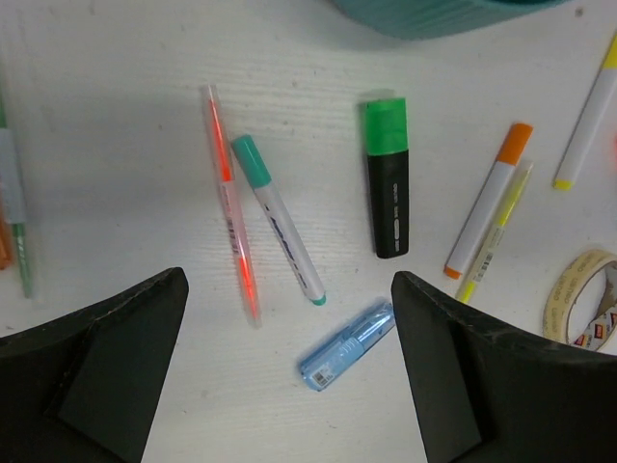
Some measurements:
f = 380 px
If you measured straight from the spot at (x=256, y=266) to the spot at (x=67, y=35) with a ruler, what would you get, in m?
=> Looks like 0.16m.
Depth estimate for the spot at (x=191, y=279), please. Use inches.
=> About 9in.
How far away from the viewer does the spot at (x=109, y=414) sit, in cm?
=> The spot at (x=109, y=414) sits about 9cm away.
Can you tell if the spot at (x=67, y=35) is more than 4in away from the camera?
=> Yes
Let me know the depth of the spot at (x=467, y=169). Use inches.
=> It's 11in away.
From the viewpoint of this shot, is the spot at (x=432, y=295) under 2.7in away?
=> No
